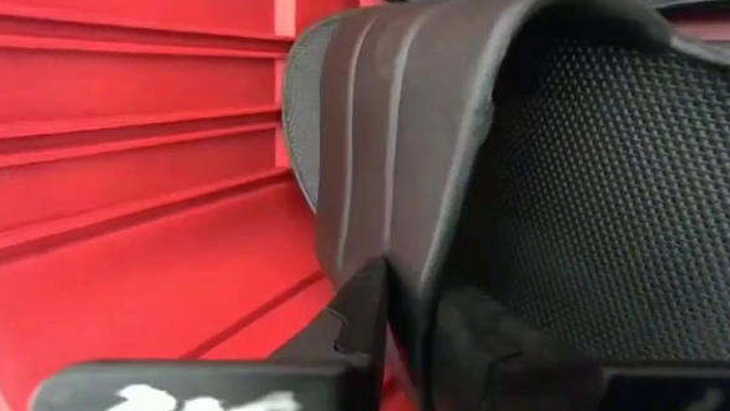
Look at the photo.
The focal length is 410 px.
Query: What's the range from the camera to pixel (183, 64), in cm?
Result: 14.2 cm
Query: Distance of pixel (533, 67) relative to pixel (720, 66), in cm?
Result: 4.7 cm
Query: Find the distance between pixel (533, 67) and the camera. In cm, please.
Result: 12.6 cm
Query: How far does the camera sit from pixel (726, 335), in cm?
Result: 11.4 cm
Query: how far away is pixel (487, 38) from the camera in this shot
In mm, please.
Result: 74 mm
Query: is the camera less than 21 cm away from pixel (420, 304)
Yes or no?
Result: yes
